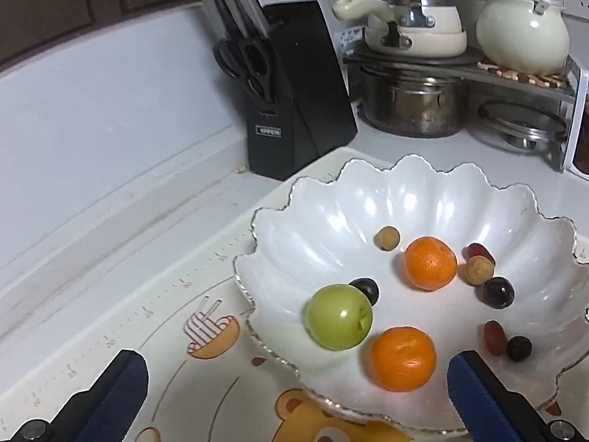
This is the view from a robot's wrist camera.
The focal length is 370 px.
If y coordinates were measured upward from the bottom edge of the photo, which of the black knife block at pixel <309, 120> or the dark fruit at pixel <497, 289> would have the larger y? -> the black knife block
If this photo were rotated 180 degrees, which side of the green apple would the dark fruit at pixel <497, 289> be on: right or left? -> left
After rotating the picture half a turn, is the green apple on the right or left of the dark fruit at pixel <497, 289>? -> right
Does `assert z(the dark fruit at pixel <497, 289>) >= z(the black knife block at pixel <309, 120>)` pass, with z the distance along the camera's optical axis? -> no
